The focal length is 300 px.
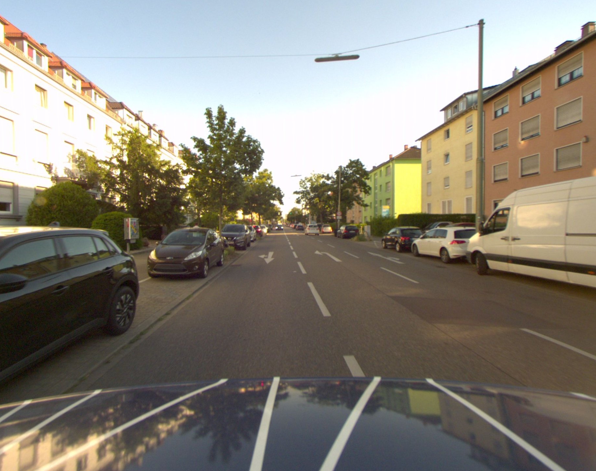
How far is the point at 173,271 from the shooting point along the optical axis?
7816mm

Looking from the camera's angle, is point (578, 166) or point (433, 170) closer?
point (578, 166)

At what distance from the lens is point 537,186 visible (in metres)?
22.6

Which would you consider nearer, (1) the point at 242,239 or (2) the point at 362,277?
(2) the point at 362,277

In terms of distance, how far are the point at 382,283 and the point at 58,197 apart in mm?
16554

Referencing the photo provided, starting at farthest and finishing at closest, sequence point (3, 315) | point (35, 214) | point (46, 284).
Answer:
point (35, 214) > point (46, 284) > point (3, 315)

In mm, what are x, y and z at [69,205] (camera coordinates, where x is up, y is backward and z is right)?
(1556, -14738, -12080)

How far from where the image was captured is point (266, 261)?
44.2 feet

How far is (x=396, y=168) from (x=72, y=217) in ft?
146

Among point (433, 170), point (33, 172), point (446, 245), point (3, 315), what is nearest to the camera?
point (3, 315)

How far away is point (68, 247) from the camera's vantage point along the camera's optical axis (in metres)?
3.36

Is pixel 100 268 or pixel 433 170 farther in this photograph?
pixel 433 170

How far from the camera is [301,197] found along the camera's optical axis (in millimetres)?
53718

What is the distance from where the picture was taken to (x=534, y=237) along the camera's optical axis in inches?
305

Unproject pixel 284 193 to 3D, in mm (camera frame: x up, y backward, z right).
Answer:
(6251, -43373, -2271)

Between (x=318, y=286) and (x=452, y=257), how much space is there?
6.68m

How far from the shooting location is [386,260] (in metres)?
14.5

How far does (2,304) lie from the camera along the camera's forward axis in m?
2.21

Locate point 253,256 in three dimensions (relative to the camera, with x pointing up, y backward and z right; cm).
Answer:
(-110, -1584, -246)

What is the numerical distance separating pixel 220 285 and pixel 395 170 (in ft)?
150

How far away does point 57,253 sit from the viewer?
3.21 metres

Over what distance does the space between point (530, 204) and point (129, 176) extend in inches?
852

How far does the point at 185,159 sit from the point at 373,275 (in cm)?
896
